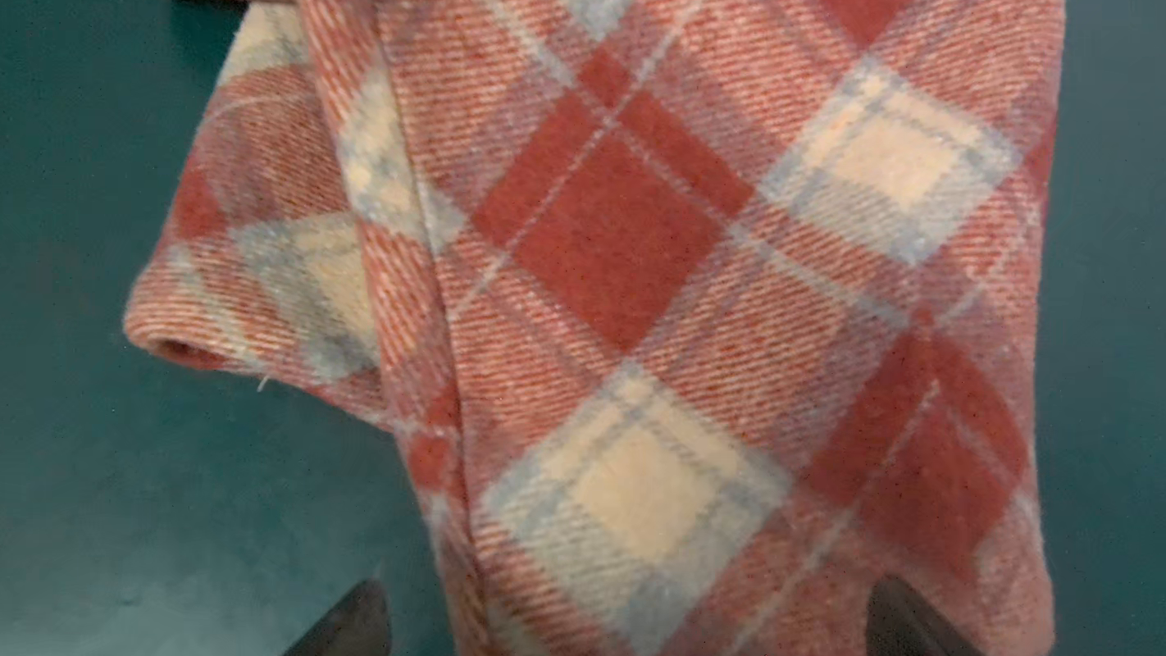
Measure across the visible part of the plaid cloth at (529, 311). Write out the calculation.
True size ≈ 22.3 cm
Opposite edges: (128, 311), (1035, 311)
Size in pixels = 1035 − 128 = 907 px
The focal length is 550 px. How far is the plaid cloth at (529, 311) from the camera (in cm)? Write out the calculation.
Depth = focal length × true size / size in pixels = 550 × 22.3 / 907 = 13.5 cm
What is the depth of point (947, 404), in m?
0.140
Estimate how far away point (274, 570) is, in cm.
12.9
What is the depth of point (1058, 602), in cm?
16.7
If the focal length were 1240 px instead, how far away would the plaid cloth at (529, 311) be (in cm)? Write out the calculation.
Depth = focal length × true size / size in pixels = 1240 × 22.3 / 907 = 30.5 cm
